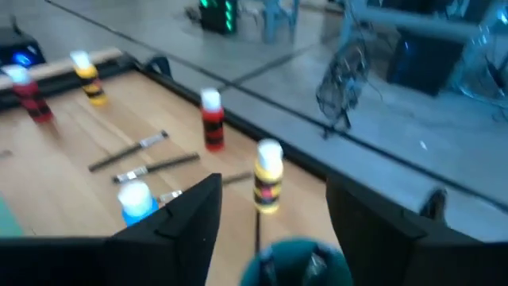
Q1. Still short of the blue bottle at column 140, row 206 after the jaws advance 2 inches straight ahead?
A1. yes

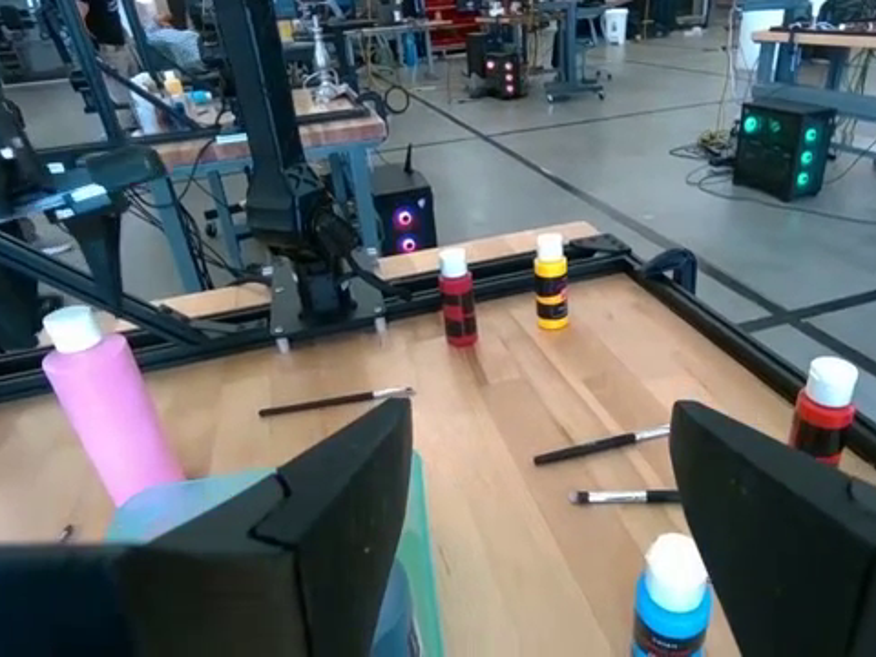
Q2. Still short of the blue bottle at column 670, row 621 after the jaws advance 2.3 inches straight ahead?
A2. yes

